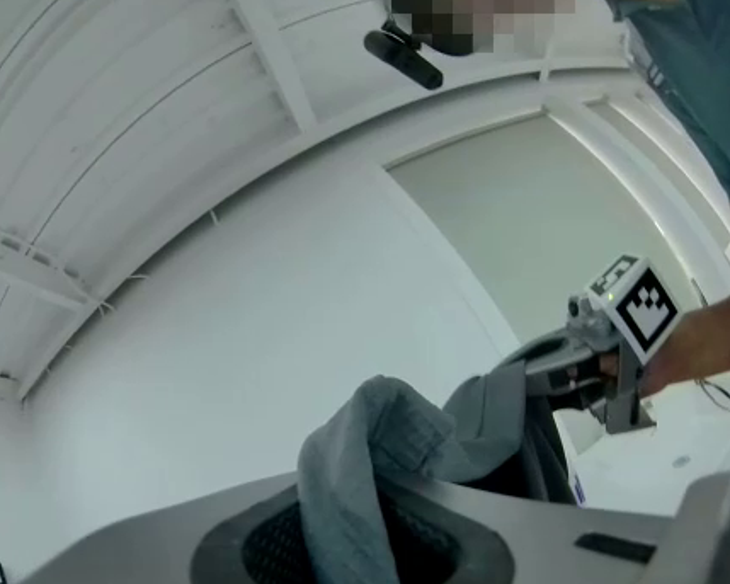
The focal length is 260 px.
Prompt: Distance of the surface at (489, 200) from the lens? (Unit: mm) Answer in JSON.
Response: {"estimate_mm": 1120}

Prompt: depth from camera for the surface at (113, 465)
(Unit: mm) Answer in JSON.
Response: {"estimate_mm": 838}

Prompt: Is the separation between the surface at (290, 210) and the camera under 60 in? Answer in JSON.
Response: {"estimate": true}

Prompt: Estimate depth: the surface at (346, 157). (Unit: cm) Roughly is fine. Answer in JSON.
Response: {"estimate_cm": 128}

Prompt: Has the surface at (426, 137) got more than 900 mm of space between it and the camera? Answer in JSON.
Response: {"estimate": true}

